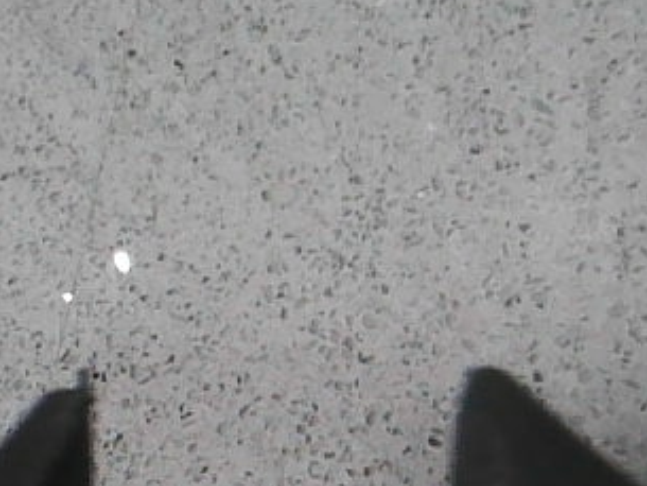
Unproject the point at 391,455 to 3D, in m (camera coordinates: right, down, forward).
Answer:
(0.015, 0.049, 0.244)

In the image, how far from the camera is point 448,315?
253mm

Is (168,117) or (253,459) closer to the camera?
(253,459)

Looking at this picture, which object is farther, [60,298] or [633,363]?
[60,298]

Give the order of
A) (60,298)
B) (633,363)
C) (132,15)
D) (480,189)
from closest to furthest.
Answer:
1. (633,363)
2. (480,189)
3. (60,298)
4. (132,15)

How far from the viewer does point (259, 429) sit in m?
0.26

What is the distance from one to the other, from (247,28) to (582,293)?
0.13 m

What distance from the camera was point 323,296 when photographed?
26.4 cm

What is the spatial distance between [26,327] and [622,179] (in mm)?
161

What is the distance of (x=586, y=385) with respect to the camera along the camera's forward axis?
238mm

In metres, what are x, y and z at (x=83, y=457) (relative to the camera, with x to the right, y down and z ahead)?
(-0.022, 0.019, 0.095)

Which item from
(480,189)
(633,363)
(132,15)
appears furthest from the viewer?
(132,15)

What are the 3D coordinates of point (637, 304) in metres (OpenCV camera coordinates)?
(0.071, 0.014, 0.242)

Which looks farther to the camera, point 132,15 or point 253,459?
point 132,15

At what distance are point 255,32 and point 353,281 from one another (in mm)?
86

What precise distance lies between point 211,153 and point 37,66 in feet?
0.24

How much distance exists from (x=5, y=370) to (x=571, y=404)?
147 millimetres

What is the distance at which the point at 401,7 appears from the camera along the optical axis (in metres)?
0.29

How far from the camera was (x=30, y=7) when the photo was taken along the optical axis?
0.33m

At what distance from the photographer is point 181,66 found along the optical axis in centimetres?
30.5

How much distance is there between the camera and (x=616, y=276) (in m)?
0.25

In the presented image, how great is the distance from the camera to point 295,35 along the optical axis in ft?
0.98

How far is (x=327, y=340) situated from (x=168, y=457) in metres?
0.05
